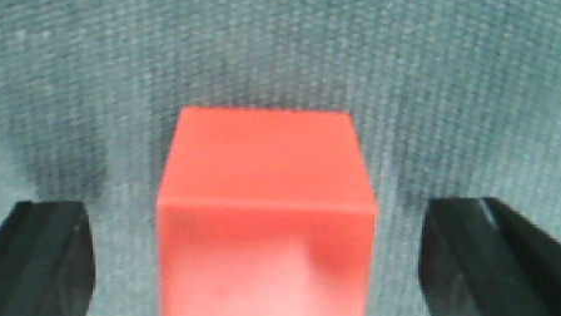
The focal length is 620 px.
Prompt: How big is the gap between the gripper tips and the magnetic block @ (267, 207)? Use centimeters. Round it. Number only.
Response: 3

